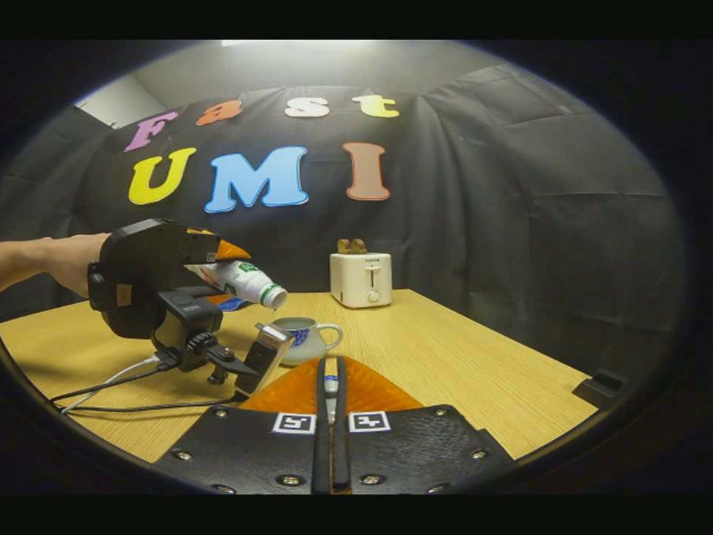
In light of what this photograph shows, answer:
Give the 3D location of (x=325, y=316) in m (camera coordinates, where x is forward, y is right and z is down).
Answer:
(0.491, -0.067, 0.123)

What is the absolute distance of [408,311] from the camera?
53.1 centimetres

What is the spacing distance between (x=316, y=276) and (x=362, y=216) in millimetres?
279

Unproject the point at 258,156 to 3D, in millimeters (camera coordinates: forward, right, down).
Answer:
(650, -320, -465)

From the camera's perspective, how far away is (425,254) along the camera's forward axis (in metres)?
0.79

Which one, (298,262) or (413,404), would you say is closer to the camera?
(413,404)

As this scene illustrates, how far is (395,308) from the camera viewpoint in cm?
55.7

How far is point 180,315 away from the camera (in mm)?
128

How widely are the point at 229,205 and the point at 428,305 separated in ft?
2.37

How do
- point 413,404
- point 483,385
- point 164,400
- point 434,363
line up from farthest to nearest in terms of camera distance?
point 434,363 > point 483,385 > point 164,400 > point 413,404

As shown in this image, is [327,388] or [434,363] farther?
[434,363]

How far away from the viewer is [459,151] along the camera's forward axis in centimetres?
66.9

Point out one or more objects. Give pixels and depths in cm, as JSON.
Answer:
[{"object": "white toaster", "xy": [361, 279], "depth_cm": 55.2}]

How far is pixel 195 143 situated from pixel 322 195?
2.036 ft

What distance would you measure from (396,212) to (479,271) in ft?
1.23

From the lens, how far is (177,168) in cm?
57.3

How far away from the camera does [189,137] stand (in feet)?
1.85

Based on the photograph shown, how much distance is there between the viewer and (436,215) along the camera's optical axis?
2.486 ft
